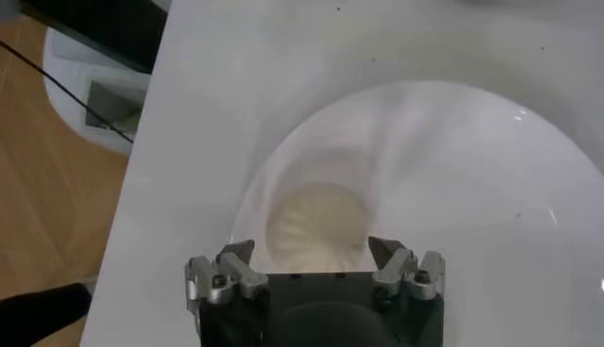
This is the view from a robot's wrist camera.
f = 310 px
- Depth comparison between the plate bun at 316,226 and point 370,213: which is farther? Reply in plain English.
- Comparing point 370,213 and the plate bun at 316,226, the more distant object is point 370,213.
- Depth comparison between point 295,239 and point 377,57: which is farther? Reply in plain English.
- Comparing point 377,57 and point 295,239, the more distant object is point 377,57.
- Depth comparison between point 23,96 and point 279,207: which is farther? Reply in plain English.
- Comparing point 279,207 and point 23,96, the more distant object is point 23,96.
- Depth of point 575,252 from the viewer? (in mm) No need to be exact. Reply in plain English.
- The scene depth at point 575,252 is 253 mm.
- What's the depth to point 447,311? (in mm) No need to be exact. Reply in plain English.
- Point 447,311 is at a depth of 258 mm.
